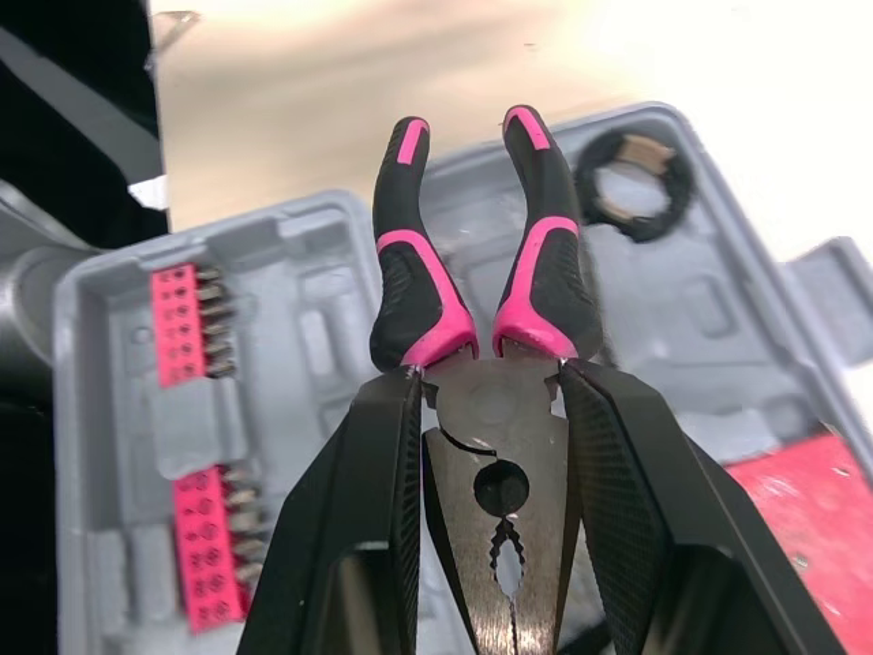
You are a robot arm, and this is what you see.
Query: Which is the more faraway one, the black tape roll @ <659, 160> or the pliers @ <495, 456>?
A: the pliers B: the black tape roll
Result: B
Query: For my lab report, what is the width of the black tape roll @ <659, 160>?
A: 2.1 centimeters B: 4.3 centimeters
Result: B
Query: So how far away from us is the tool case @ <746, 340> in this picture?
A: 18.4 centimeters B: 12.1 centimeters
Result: A
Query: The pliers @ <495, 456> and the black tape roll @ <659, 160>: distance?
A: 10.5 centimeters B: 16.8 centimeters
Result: B
